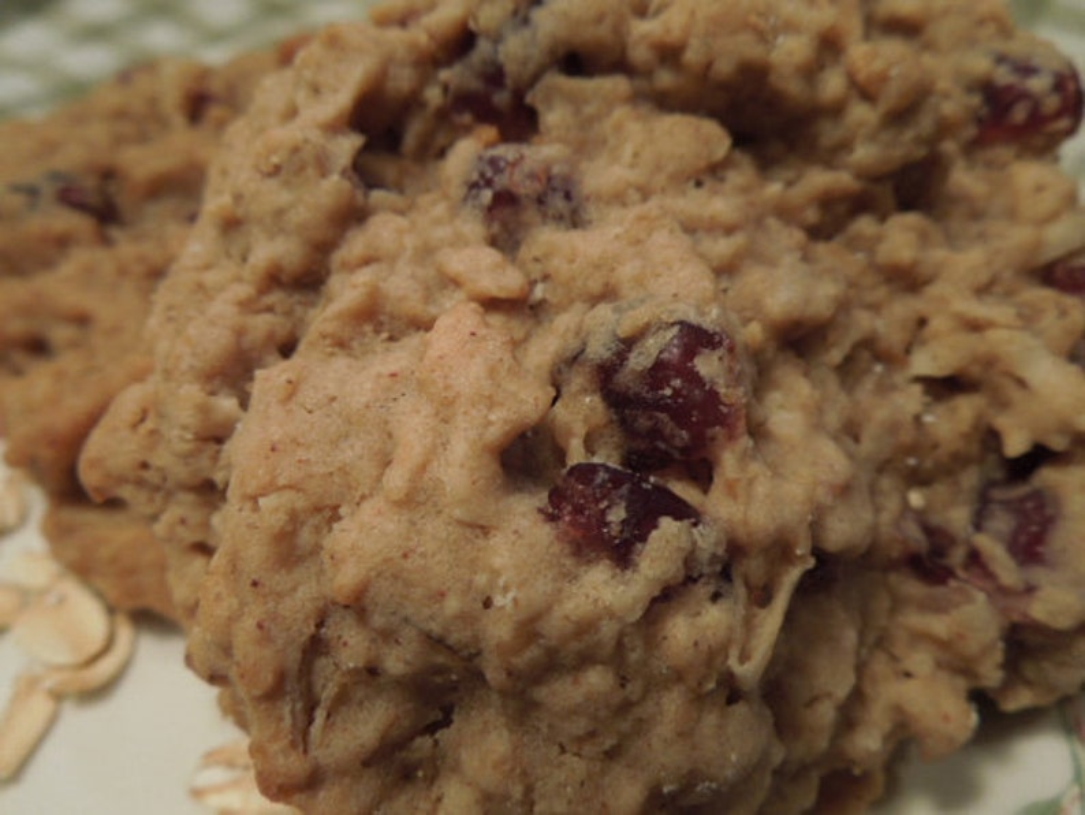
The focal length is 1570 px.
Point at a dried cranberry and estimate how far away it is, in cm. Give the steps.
Pixel: (611, 510)
Endpoints: (543, 508), (698, 516)
Span in pixels = √((698 - 543)² + (516 - 508)²) = 155 px
Real span ≈ 1.2 cm
Distance = focal length · real span / span in pixels = 1570 · 1.2 / 155 = 12.2 cm
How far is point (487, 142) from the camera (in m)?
0.141
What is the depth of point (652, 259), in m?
0.130
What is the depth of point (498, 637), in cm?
11.9
